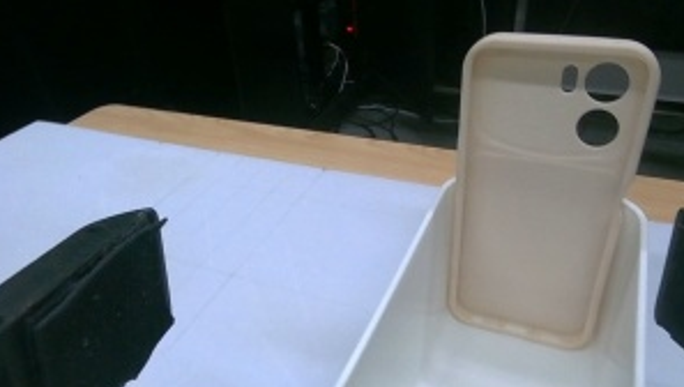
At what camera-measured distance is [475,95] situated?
241 millimetres

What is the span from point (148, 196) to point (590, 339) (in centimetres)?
38.0

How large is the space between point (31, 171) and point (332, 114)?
1.576m

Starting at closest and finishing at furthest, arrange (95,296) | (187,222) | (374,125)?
(95,296), (187,222), (374,125)

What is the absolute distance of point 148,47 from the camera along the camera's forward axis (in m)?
1.554

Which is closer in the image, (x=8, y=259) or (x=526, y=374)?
(x=526, y=374)

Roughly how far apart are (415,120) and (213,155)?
5.319 ft

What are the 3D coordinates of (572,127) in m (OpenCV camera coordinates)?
(0.107, -0.030, 0.227)

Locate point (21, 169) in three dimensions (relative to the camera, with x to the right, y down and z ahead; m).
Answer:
(-0.330, -0.025, 0.535)

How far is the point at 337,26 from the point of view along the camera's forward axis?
208.8 centimetres

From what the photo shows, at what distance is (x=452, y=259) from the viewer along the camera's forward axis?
28.7 centimetres

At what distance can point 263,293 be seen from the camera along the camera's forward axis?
350mm

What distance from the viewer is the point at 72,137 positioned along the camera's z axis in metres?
0.588

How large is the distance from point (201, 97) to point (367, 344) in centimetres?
157.2

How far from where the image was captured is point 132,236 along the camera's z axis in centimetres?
8.0

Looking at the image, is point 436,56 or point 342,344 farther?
point 436,56

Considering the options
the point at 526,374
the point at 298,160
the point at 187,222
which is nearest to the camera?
the point at 526,374

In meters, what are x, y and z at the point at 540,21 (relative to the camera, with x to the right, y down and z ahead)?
(0.671, -0.580, 1.672)

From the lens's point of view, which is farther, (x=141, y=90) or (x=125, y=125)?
(x=141, y=90)

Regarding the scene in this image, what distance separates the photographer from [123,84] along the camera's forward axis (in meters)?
1.603

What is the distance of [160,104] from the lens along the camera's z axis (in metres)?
1.653

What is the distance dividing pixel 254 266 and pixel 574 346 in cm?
22.3

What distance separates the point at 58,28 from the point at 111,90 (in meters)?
0.223
